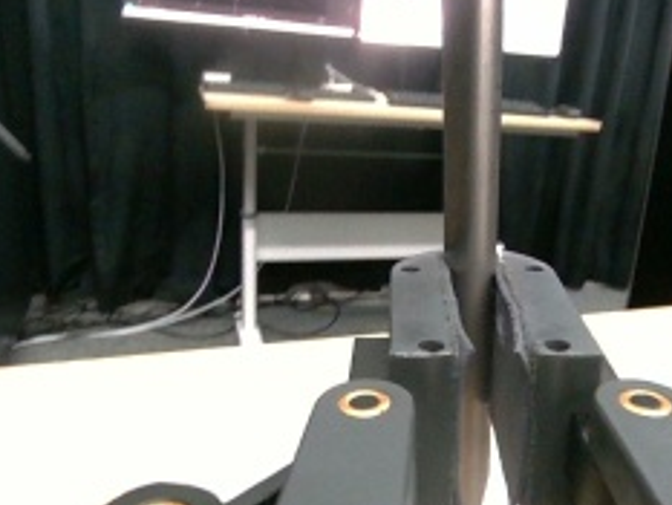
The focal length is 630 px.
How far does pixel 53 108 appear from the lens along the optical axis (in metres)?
1.86

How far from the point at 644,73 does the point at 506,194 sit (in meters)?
0.72

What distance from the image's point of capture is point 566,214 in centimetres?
236.3

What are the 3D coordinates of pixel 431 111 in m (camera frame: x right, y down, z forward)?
(0.241, -0.352, 1.556)

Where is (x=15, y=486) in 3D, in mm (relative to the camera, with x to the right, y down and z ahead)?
(-170, 125, 350)

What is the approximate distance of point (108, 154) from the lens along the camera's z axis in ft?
6.26

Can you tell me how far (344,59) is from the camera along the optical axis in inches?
77.84

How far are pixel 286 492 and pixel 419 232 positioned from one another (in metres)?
1.94

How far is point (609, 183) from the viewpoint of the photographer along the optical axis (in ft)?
7.93

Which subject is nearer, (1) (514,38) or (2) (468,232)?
(2) (468,232)

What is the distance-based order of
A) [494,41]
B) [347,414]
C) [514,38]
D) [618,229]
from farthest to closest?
1. [618,229]
2. [514,38]
3. [494,41]
4. [347,414]

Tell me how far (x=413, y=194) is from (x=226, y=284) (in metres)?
0.69

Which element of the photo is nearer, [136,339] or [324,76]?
[136,339]

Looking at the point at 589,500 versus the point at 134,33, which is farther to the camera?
the point at 134,33

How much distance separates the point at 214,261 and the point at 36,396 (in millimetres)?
1618

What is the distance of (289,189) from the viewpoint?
2.02m

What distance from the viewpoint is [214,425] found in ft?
1.34

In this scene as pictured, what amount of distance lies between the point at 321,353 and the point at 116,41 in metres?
1.61

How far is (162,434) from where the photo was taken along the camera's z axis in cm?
40.0

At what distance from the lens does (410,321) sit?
3.34 inches

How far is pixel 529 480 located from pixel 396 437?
2.5 cm

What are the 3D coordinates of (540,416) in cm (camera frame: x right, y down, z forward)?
(2.6, 2.1, 7.5)

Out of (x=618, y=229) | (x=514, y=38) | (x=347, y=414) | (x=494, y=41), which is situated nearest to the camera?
(x=347, y=414)
